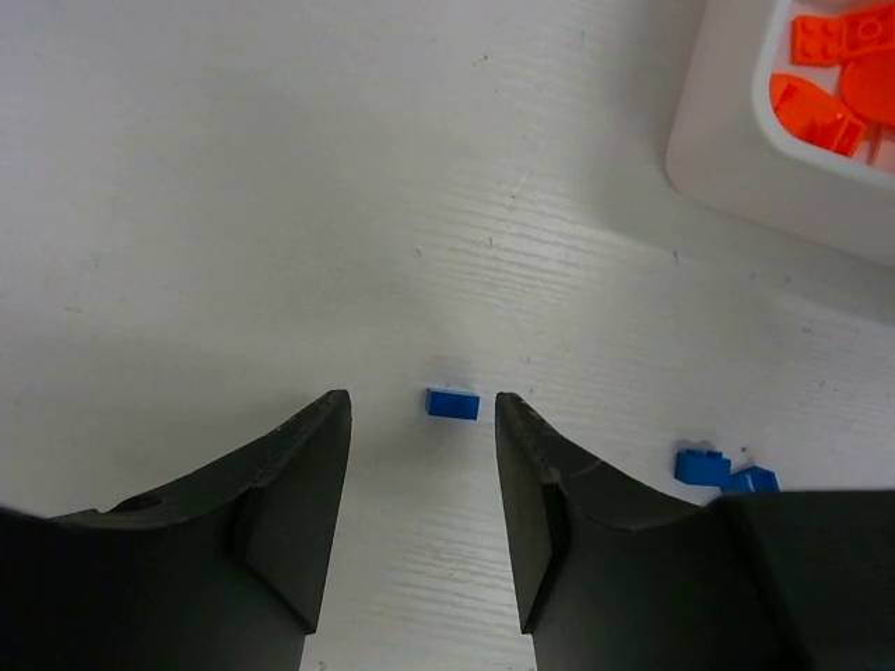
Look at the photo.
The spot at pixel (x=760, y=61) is 6.1 cm above the tabletop.
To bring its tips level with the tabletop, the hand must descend 3.0 cm.
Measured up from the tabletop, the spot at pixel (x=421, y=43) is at 0.0 cm.
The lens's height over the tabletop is 17.9 cm.
